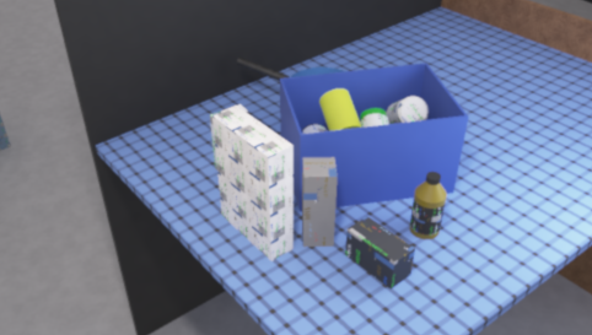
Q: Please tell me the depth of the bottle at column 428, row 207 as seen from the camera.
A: approximately 4.5 ft
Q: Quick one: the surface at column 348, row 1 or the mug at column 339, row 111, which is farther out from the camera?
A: the surface at column 348, row 1
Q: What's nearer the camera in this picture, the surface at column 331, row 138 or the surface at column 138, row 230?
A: the surface at column 331, row 138
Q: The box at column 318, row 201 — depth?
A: approximately 4.3 ft
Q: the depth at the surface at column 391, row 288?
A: approximately 4.2 ft
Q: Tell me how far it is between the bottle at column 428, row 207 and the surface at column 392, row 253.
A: approximately 0.5 ft
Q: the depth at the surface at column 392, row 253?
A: approximately 4.2 ft
